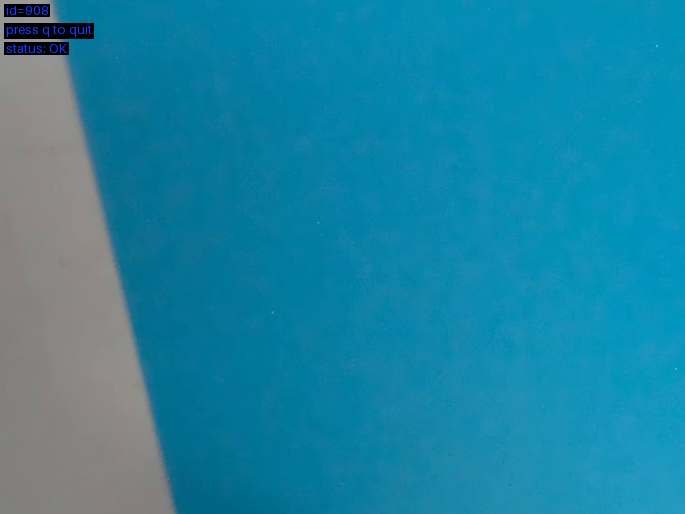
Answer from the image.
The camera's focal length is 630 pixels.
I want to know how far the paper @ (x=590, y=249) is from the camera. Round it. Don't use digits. ten centimetres
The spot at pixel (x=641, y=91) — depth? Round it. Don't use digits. ten centimetres
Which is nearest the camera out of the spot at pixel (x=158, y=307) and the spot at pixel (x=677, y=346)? the spot at pixel (x=158, y=307)
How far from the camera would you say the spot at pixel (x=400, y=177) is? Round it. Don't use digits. nine centimetres
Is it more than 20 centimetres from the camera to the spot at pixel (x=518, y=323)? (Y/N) N
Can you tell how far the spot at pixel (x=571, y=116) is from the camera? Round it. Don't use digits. nine centimetres
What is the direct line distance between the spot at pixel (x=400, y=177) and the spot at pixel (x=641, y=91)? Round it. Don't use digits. four centimetres
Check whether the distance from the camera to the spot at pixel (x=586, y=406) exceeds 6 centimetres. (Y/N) Y
